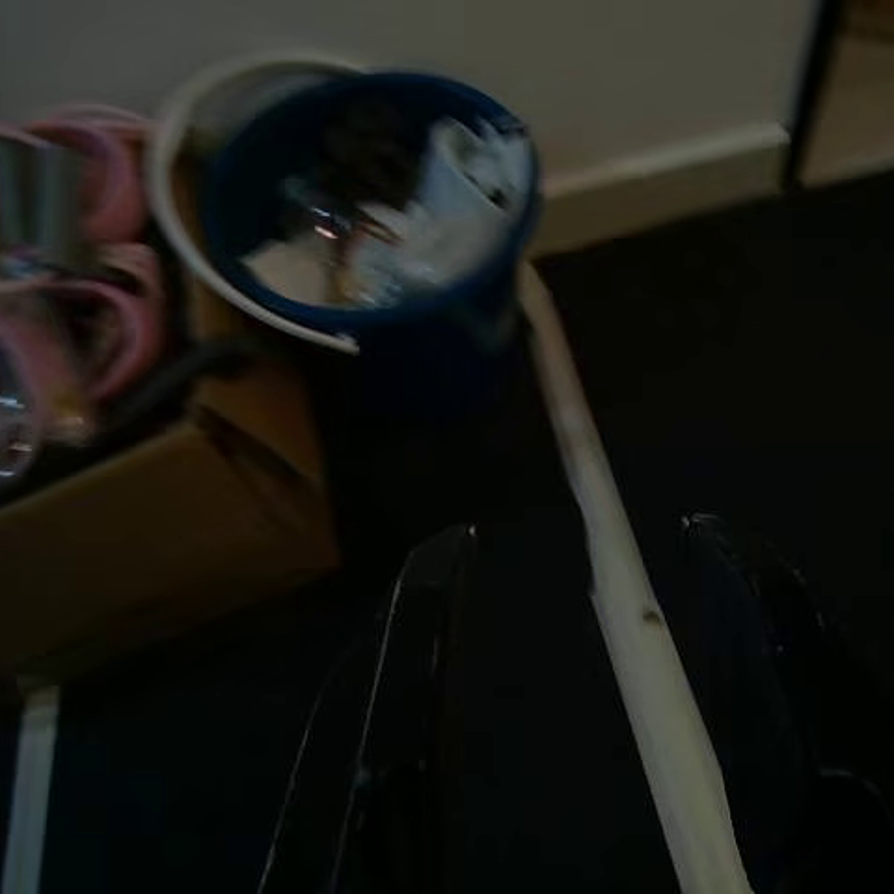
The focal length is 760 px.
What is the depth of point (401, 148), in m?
0.72
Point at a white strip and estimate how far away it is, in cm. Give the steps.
Position in the image: (626, 636)
Endpoints: (590, 592), (647, 574)
Size in pixels = √((647 - 590)² + (592 - 574)²) = 60 px
Real size ≈ 6.1 cm
Depth = focal length × real size / size in pixels = 760 × 6.1 / 60 = 77.3 cm
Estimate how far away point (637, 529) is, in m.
0.81
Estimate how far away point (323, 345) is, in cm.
67.3
